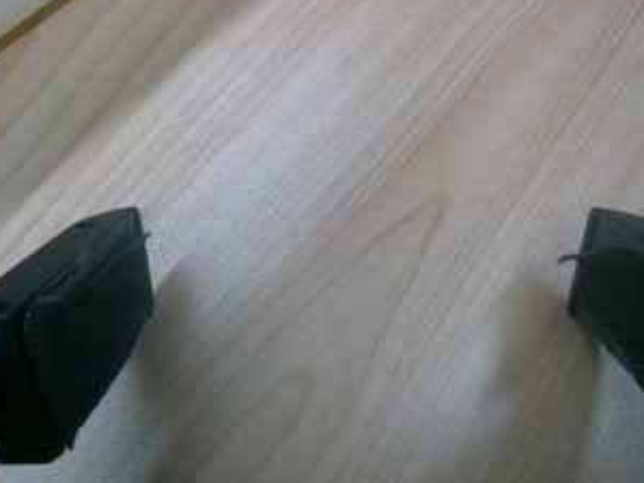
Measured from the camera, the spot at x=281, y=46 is 0.126 m away.
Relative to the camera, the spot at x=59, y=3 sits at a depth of 0.131 m.
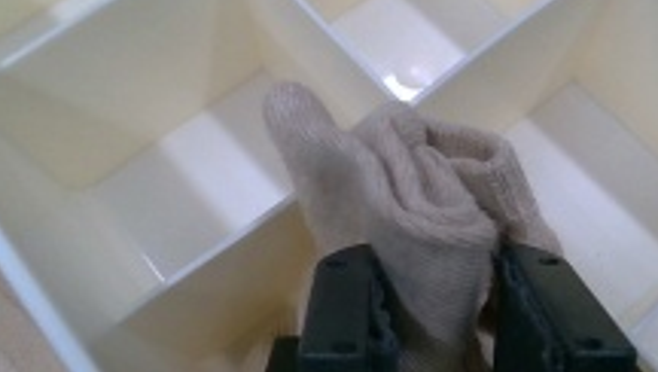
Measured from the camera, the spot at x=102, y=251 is 0.165 m away.
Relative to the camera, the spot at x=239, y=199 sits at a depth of 0.172 m.
